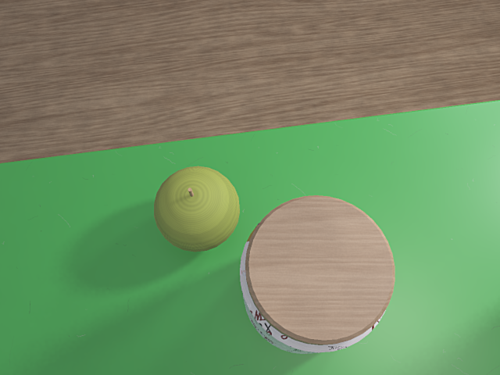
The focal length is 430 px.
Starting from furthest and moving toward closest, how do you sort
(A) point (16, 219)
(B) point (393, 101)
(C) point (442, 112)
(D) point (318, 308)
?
(B) point (393, 101)
(C) point (442, 112)
(A) point (16, 219)
(D) point (318, 308)

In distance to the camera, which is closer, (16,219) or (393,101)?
(16,219)

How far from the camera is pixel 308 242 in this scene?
0.231 metres

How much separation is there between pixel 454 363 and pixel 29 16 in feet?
5.879

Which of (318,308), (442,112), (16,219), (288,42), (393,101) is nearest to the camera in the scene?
(318,308)

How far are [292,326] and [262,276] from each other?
0.096ft

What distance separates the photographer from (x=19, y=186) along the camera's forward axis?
0.361 metres

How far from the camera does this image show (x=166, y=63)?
1514 mm

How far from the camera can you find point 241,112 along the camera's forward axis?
1.437 meters

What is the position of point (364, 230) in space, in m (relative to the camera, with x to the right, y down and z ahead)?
(0.062, 0.023, 0.234)

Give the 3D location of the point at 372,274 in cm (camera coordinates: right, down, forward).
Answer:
(6.4, 4.6, 22.5)

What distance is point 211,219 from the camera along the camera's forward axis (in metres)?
0.293

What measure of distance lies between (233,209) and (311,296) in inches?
4.06

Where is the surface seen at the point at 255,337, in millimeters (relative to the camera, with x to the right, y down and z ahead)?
(4, 110, 314)

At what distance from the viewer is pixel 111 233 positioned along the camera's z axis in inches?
13.58

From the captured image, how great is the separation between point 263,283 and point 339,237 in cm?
4.8

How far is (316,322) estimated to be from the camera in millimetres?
216

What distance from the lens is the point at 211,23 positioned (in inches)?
62.15

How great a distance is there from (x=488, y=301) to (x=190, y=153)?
0.862 ft

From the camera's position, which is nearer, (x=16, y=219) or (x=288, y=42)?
(x=16, y=219)

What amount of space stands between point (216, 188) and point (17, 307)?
179 mm

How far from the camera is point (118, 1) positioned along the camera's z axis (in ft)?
5.328
